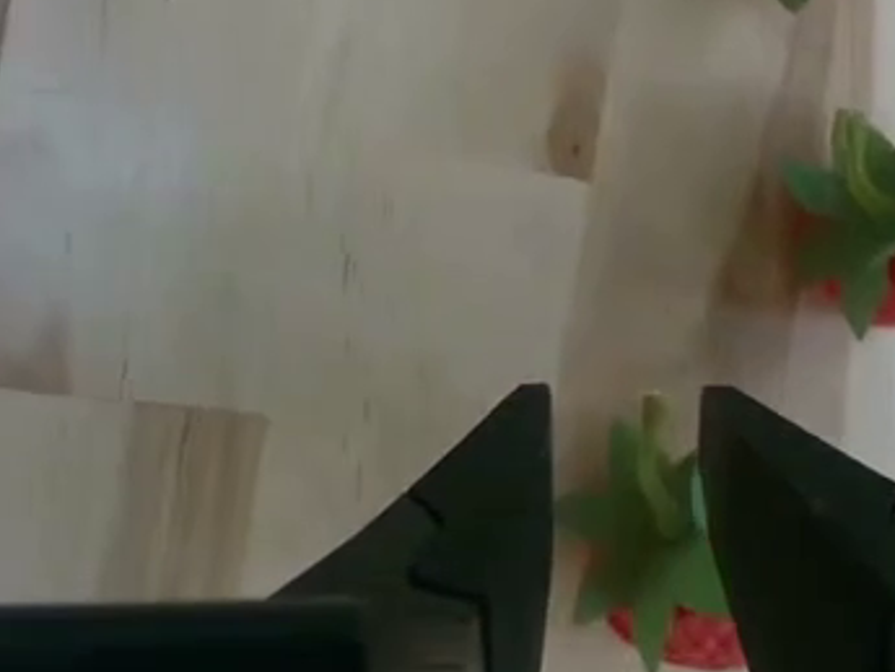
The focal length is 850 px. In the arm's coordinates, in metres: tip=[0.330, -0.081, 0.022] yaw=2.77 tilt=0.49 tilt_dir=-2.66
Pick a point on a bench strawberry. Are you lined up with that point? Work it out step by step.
Bench strawberry: at (655, 577)
Going straight down, the gripper lands at: (565, 391)
Error right in the picture ≈ 0.006 m
Error up in the picture ≈ -0.023 m
Picture right, in the arm's axes = (cos(yaw), sin(yaw)) = (cos(2.77), sin(2.77)) = (-0.932, 0.363)
Picture up, in the arm's axes = (-sin(yaw), cos(yaw)) = (-0.363, -0.932)
Move = error right × picture right + error up × picture up = 0.006 × (-0.932, 0.363) + (-0.023) × (-0.363, -0.932) = (0.003, 0.024) m
Goal = tip + move = (0.330, -0.081) + (0.003, 0.024) = (0.333, -0.057) m
Length of the move = √(0.003² + 0.024²) = 0.024 m
Lined up (within 0.02 m)? 0.024 ≥ 0.02, so no
